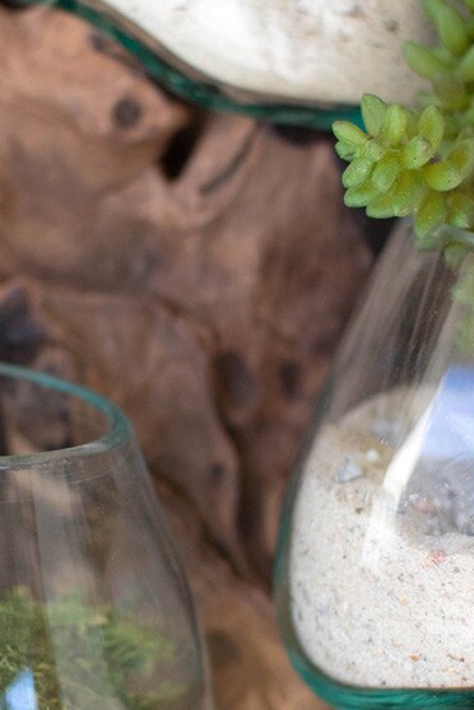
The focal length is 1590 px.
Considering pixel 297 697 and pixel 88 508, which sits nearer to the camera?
pixel 88 508

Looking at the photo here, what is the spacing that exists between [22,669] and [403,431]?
0.14 metres

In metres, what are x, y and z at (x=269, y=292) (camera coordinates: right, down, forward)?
(0.01, -0.03, 0.69)

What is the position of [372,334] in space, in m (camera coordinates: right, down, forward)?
(0.05, -0.01, 0.53)

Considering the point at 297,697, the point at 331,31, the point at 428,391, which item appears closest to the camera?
the point at 428,391

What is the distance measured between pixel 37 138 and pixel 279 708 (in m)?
0.27

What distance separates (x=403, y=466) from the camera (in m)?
0.49

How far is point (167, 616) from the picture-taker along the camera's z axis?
21.0 inches

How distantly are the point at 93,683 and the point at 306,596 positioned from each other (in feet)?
0.26

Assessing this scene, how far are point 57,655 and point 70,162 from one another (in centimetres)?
28

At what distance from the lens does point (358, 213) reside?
69 cm

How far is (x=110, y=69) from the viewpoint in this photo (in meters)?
0.68

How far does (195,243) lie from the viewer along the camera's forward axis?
0.70 meters

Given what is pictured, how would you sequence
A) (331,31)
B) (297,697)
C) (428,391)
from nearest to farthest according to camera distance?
(428,391)
(331,31)
(297,697)

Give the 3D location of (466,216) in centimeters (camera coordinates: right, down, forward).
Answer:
(7, -4, 51)

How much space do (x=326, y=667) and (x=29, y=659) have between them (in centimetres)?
10

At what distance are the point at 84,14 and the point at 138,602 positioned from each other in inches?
9.9

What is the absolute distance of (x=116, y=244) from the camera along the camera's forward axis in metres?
0.71

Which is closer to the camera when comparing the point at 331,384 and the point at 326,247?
the point at 331,384

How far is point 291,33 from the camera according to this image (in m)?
0.57

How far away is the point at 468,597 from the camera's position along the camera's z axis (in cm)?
47

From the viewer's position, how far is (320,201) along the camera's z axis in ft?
2.25

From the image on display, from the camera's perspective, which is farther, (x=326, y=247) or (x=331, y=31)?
(x=326, y=247)
